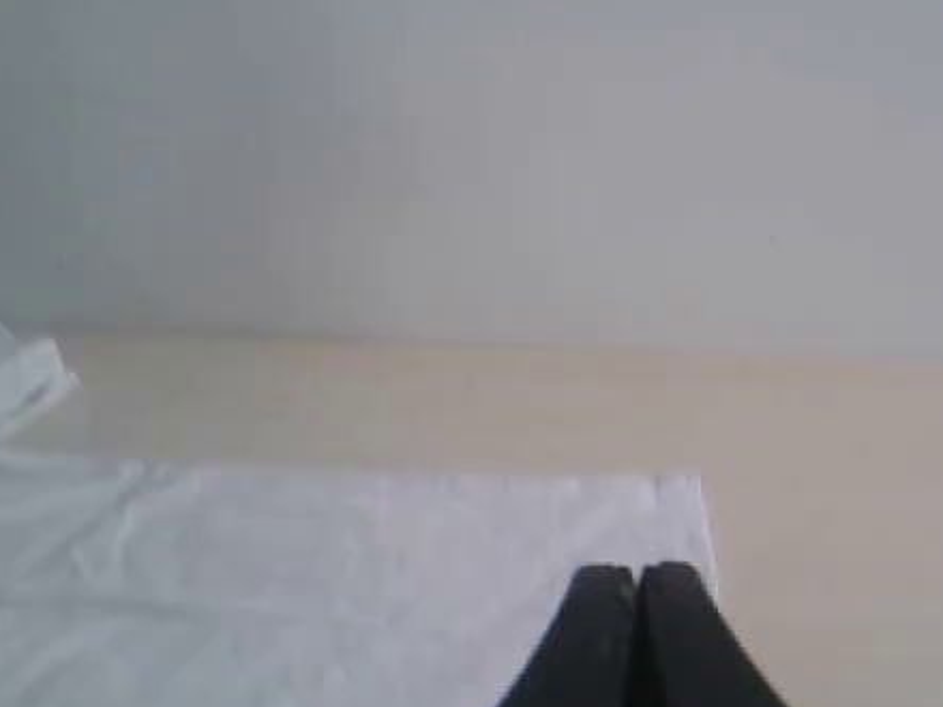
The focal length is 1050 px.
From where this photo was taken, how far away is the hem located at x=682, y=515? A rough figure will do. 543 mm
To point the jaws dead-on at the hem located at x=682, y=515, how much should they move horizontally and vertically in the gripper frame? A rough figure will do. right: 30 mm / down: 197 mm
